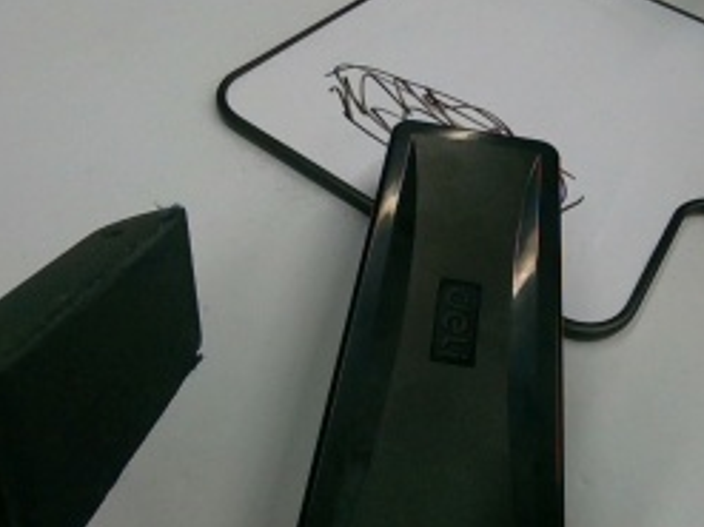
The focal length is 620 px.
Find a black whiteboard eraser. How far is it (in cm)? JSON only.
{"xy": [440, 445], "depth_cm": 12.3}
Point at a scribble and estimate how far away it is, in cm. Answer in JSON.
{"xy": [386, 98], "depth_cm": 23.5}
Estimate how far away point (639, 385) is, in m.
0.17
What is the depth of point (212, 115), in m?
0.22
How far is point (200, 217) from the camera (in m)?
0.19
